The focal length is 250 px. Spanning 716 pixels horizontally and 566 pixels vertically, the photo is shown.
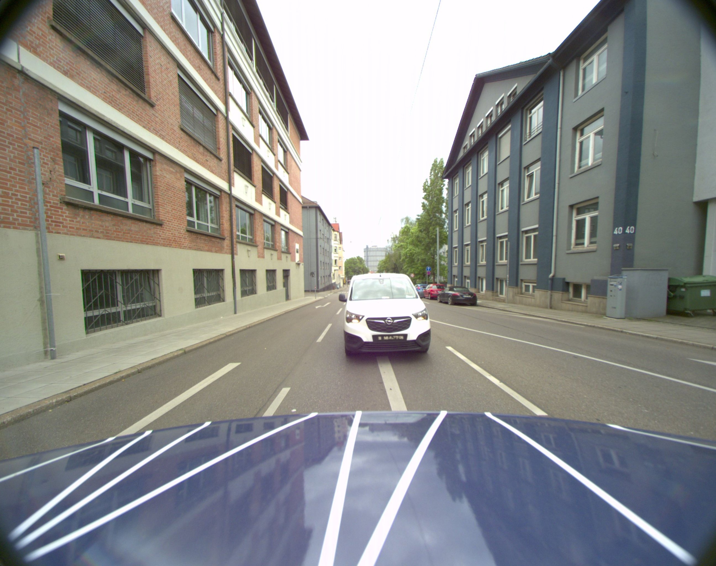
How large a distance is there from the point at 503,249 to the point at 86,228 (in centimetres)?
2224

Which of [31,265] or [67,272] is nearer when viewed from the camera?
[31,265]

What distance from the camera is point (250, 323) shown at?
1078 cm

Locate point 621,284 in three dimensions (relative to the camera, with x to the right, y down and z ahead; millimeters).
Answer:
(9738, -44, 9333)

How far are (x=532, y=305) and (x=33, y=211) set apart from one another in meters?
19.8

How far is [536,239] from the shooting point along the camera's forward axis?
1655 centimetres

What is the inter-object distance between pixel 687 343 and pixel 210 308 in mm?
15819

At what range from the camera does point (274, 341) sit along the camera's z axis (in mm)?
7708

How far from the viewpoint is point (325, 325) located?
10.2 meters

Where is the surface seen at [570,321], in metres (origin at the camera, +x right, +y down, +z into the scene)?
(8.79, 1.47, 10.46)

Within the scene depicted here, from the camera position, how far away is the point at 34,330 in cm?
498

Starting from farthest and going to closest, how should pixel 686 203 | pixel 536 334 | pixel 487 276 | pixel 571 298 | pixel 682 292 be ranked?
pixel 487 276, pixel 571 298, pixel 686 203, pixel 682 292, pixel 536 334

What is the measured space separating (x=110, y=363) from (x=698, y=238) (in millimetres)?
19622

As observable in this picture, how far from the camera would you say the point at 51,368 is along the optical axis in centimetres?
507

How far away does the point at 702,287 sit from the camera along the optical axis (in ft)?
29.2

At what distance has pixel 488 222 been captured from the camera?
20.1 metres

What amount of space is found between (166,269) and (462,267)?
78.7 ft

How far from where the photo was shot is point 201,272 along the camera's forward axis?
1029cm

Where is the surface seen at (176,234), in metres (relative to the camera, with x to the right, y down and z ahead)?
(-6.50, -1.83, 8.95)

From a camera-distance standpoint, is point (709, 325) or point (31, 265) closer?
point (31, 265)

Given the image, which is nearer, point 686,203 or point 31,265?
point 31,265

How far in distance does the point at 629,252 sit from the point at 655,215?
1811 mm

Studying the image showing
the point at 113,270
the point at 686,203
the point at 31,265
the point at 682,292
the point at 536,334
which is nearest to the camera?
the point at 31,265
